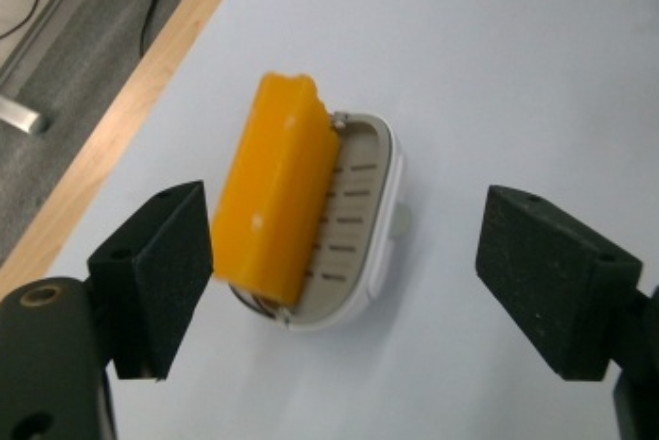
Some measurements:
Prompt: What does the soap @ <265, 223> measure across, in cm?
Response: About 5.7 centimeters

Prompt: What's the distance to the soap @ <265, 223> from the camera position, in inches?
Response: About 8.1 inches

